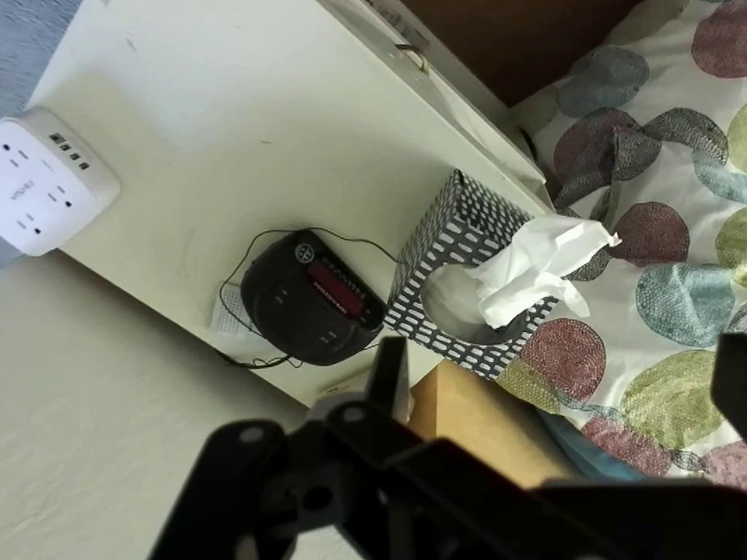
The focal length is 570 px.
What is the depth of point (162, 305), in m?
0.612
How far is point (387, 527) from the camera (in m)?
0.101
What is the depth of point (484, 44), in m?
1.084
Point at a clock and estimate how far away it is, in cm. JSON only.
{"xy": [306, 304], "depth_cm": 55.4}
